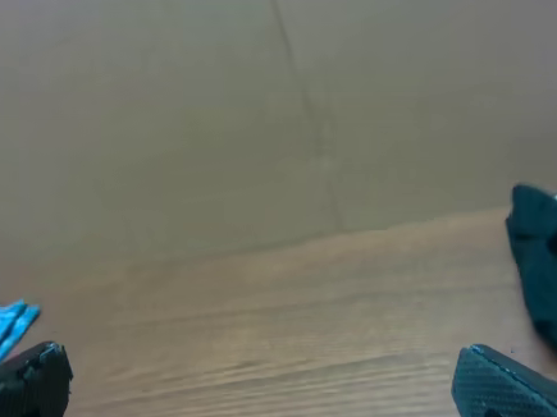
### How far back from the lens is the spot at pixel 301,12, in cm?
50.4

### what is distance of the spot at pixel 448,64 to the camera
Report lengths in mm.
506

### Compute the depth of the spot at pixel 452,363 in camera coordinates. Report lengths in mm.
389

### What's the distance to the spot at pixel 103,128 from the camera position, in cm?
64.1

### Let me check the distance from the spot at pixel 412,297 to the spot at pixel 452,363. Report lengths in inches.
4.0

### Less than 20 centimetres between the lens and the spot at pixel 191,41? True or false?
false

